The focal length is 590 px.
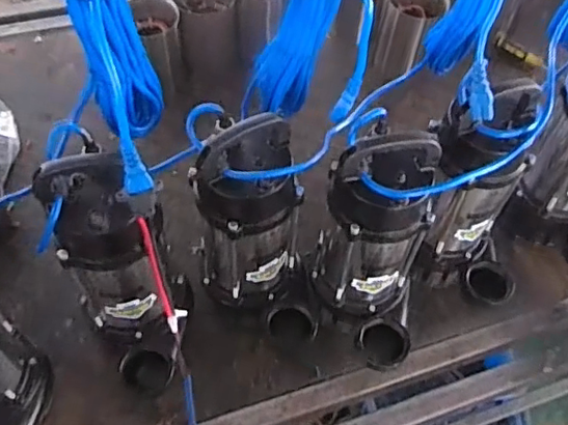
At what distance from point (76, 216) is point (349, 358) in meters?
0.467

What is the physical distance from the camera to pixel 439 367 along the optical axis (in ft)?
3.011

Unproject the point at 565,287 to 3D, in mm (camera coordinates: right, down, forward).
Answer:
(483, 129, 1008)

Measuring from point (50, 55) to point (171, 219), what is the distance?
0.508 m

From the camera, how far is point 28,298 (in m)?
0.970

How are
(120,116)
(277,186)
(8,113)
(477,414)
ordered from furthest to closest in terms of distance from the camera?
(477,414) → (8,113) → (277,186) → (120,116)

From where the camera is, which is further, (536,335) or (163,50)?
(163,50)

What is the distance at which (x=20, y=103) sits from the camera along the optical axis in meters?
1.184

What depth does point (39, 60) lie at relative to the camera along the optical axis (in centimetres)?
125.4

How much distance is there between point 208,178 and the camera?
65.8cm

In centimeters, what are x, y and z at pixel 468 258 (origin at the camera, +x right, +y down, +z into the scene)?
(28.6, 7.2, 91.3)

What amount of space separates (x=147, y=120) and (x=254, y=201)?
180 mm

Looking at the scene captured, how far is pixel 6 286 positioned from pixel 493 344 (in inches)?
31.14

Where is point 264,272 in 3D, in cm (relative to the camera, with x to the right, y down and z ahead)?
(-2.7, 8.2, 81.3)

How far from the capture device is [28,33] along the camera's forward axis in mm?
1306

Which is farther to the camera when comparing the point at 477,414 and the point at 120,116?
the point at 477,414

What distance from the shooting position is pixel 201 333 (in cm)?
91.8

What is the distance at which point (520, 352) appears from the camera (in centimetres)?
94.6

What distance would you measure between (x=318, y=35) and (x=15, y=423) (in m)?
0.608

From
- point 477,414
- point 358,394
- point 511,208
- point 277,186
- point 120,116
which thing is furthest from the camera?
point 477,414

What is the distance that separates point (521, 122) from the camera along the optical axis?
2.484 ft

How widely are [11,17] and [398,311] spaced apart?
1.083m

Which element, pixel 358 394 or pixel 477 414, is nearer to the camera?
pixel 358 394
